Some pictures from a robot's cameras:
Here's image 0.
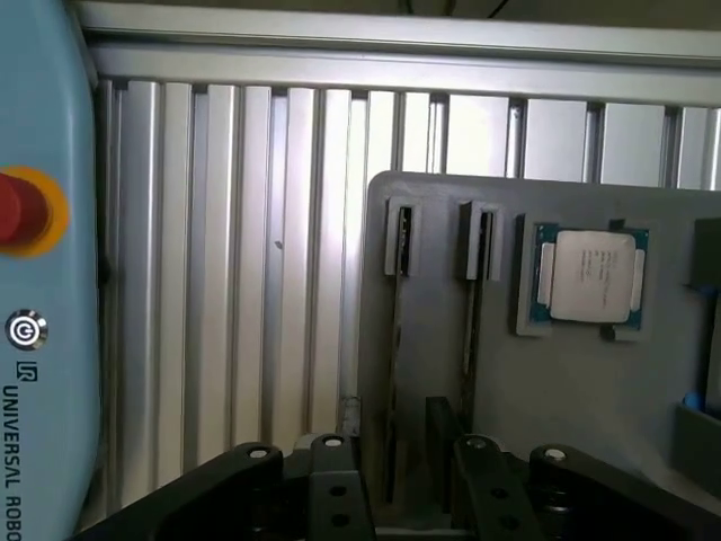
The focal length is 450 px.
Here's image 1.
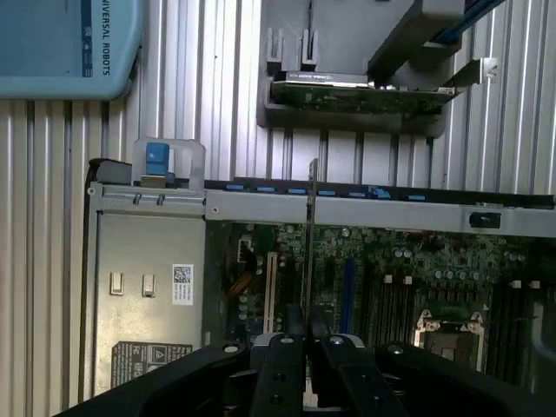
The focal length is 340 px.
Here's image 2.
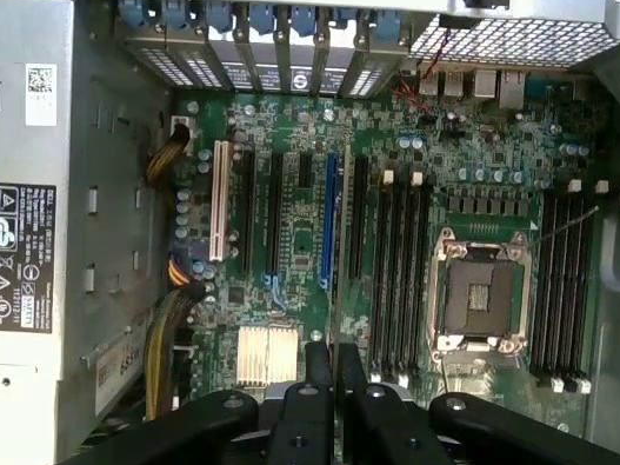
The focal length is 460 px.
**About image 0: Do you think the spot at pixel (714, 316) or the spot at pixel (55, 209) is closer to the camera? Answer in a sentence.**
Pretty sure it's the spot at pixel (55, 209).

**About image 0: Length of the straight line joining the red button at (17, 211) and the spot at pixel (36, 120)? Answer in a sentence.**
I get 4.4 cm.

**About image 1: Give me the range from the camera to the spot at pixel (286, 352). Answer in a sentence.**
The camera is 10.2 cm from the spot at pixel (286, 352).

